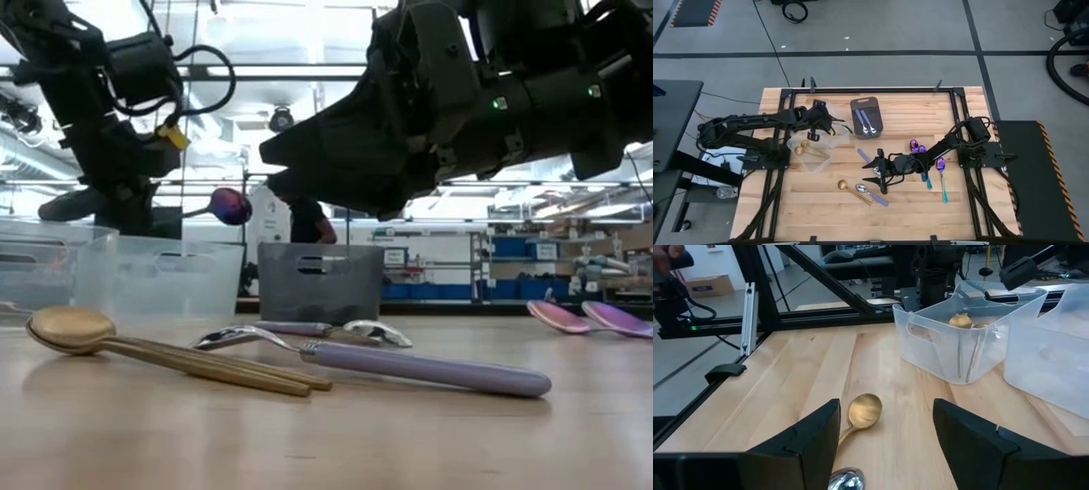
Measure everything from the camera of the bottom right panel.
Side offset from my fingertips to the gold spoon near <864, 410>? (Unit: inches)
left: 0.6in
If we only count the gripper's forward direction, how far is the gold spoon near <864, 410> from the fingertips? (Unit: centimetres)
roughly 10.6cm
